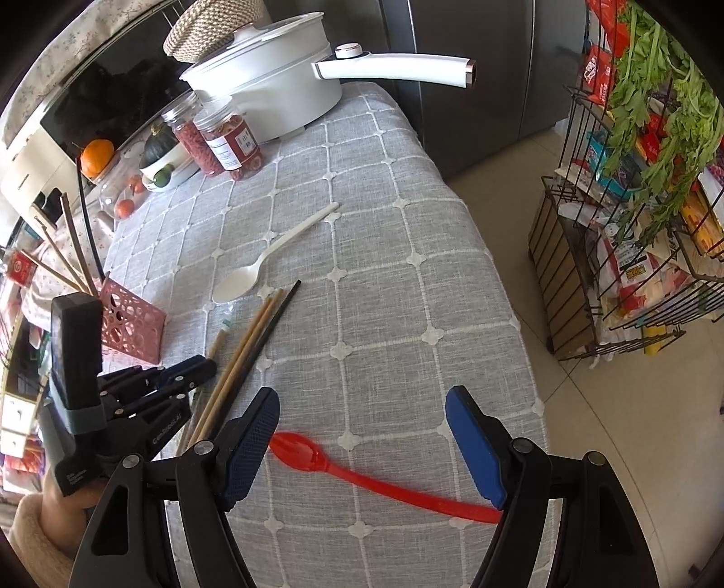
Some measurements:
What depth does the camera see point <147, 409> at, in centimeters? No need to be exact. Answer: 14 cm
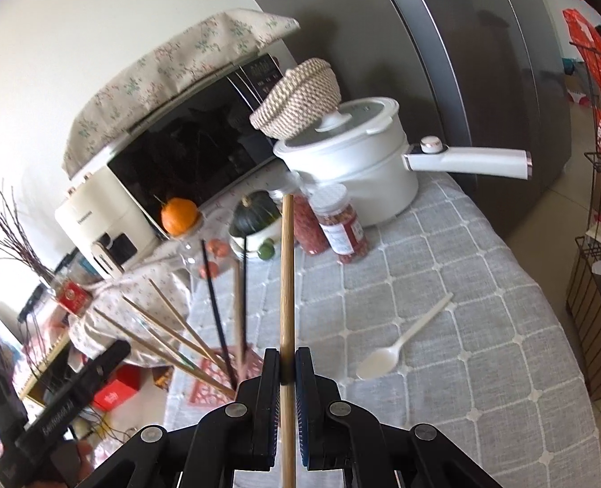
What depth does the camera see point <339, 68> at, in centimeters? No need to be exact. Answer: 64 cm
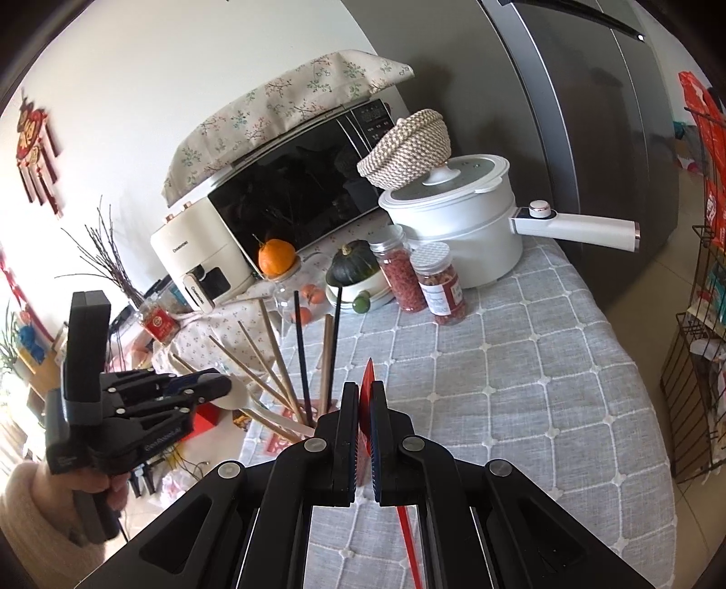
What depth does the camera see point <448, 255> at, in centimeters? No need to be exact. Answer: 35 cm
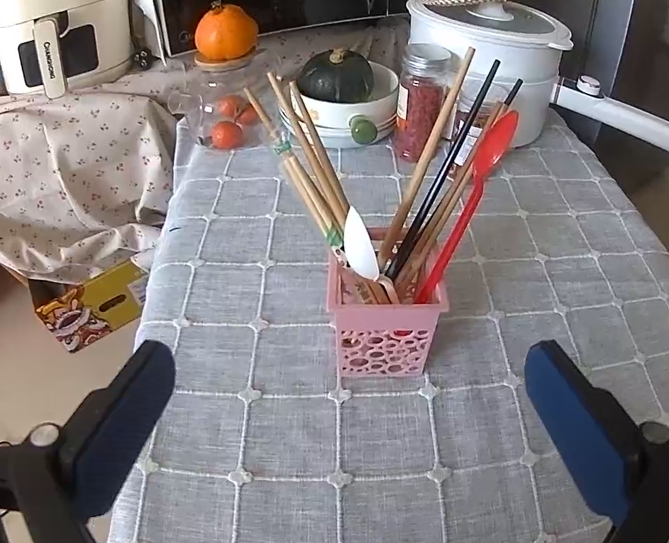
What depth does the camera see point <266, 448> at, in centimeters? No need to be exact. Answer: 29 cm
